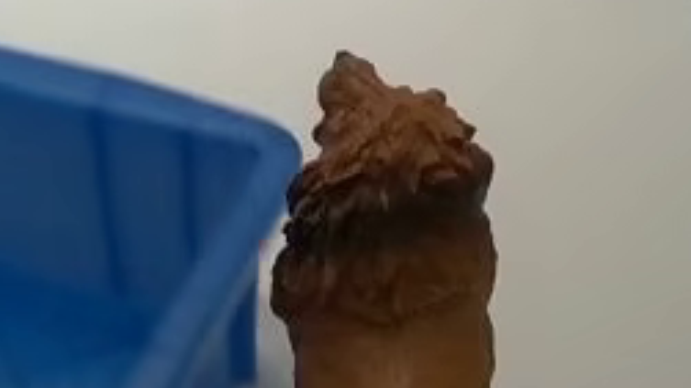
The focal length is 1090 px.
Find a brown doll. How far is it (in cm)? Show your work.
Location: (384, 276)
Edges: (296, 368), (491, 372)
Apparent size = sqrt((491 - 296)**2 + (372 - 368)**2) = 195 px
Actual size ~ 2.9 cm
Distance from the camera = focal length * actual size / apparent size = 1090 * 2.9 / 195 = 16.2 cm
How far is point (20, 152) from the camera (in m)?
0.280
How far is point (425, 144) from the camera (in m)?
0.154
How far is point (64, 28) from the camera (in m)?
0.408
